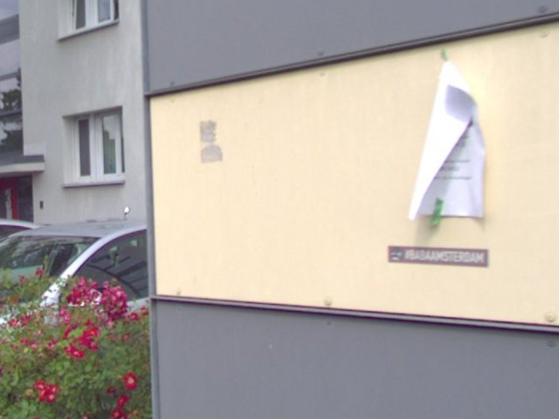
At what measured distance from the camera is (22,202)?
1713 centimetres

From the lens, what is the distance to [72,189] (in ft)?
50.9

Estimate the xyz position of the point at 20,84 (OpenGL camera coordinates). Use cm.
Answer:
(-589, 280, -1876)

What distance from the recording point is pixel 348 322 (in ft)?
13.5

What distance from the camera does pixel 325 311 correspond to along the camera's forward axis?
4.14 meters

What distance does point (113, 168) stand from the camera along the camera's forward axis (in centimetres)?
1550

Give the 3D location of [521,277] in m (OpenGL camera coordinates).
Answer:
(0.41, -0.12, -1.70)

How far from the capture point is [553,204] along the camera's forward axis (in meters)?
1.68

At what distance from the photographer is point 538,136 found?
1674 millimetres

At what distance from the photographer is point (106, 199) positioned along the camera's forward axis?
1497 centimetres

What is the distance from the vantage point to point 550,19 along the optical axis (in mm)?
1656

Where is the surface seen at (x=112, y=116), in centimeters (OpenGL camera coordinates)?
(-310, 168, -1563)
